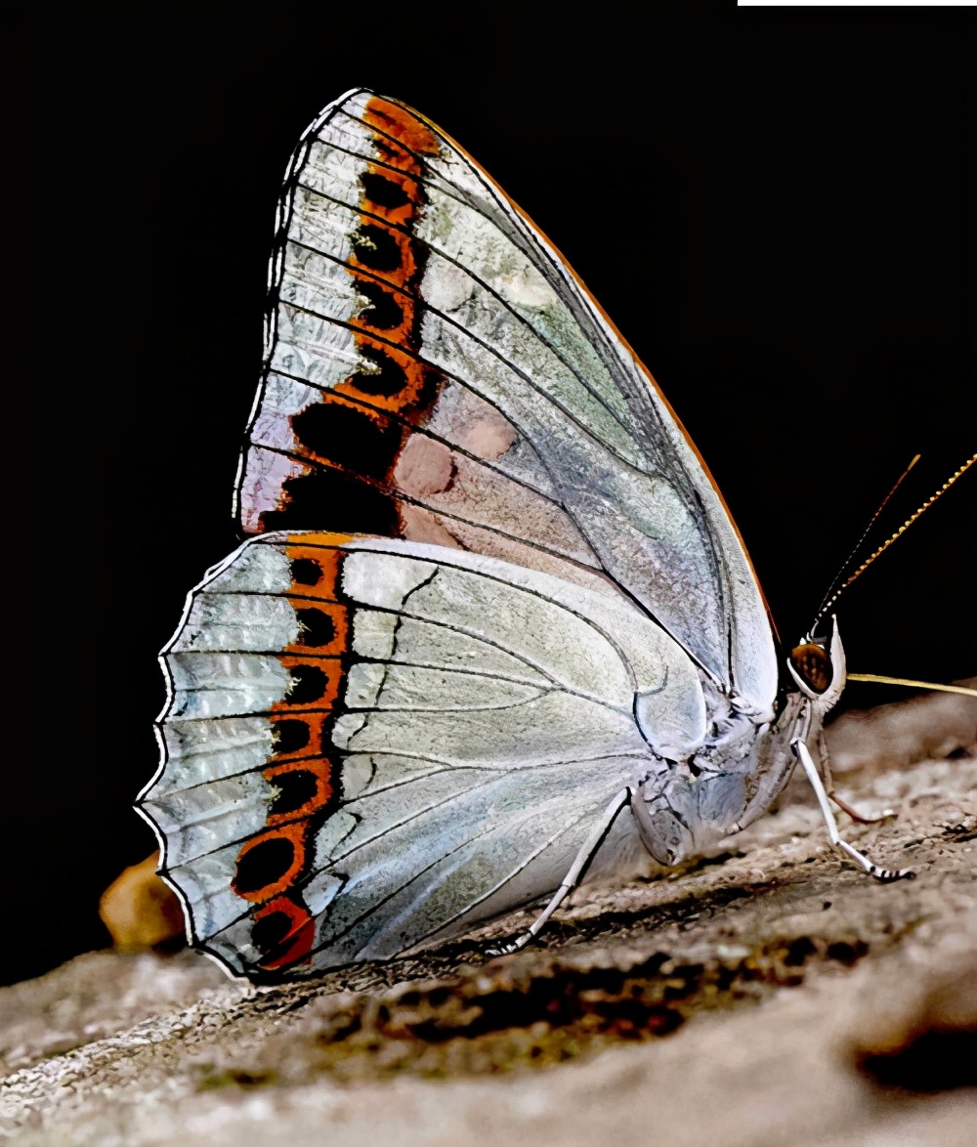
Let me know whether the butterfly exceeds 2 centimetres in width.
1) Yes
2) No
1
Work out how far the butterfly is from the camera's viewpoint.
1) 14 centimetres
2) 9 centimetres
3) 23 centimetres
2
